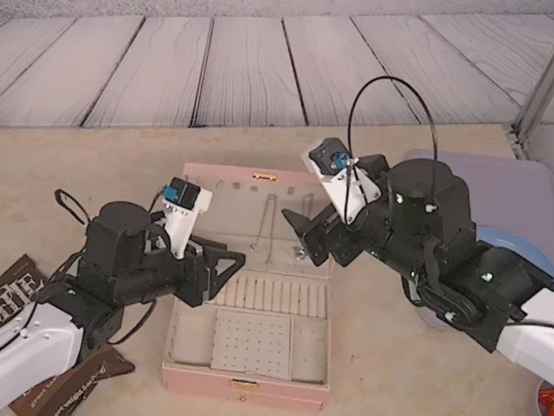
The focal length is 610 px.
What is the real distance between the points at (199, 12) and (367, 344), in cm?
61.7
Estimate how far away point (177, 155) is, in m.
1.199
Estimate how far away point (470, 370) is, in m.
0.907
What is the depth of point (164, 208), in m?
0.735
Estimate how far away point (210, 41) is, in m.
1.119
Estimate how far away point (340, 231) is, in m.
0.668
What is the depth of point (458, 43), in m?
1.119
